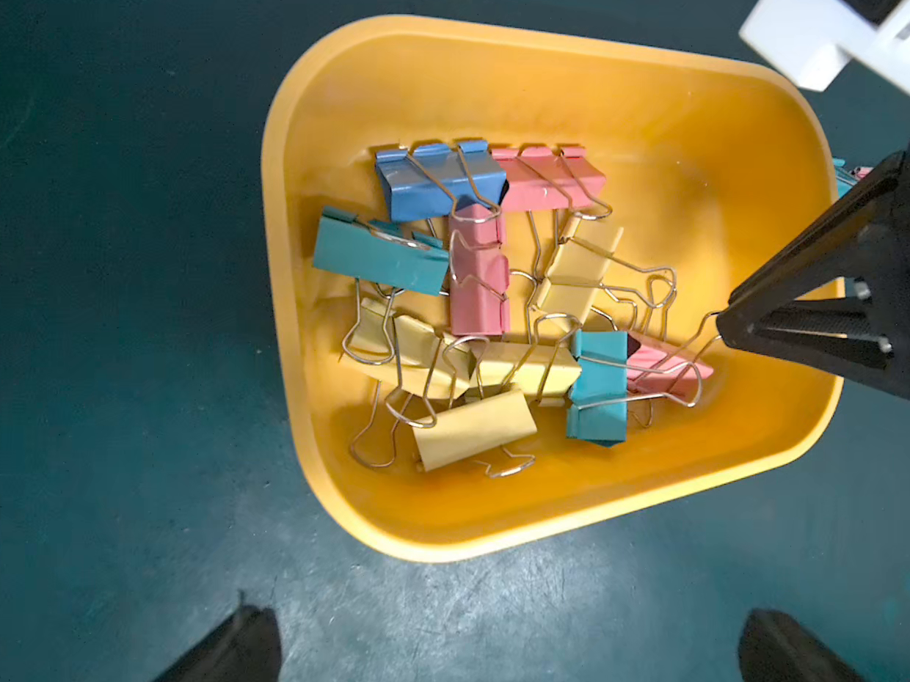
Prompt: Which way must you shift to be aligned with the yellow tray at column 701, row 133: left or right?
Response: right

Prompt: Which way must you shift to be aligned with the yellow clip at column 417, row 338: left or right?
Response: left

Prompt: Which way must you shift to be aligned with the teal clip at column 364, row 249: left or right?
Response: left

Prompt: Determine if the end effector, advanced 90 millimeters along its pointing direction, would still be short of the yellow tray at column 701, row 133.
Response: yes

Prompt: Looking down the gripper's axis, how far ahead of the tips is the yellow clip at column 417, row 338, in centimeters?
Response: 12.1 centimeters

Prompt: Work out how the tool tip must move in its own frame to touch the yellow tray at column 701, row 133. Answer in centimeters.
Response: 9.5 centimeters right, then 7.2 centimeters up, then 20.4 centimeters forward

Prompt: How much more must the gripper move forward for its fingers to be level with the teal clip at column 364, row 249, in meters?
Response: 0.121 meters

